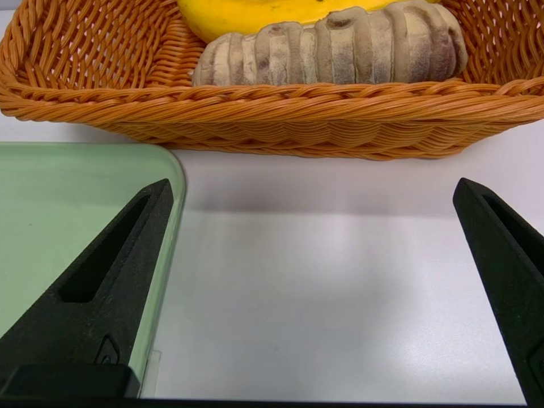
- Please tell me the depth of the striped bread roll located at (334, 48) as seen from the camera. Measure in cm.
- 18.3 cm
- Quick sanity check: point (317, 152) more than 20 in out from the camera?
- Nope
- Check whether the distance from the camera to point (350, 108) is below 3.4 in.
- Nope
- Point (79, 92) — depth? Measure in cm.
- 17.3 cm
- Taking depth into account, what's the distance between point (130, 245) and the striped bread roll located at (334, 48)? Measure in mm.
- 145 mm
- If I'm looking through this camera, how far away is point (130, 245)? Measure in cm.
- 8.7 cm
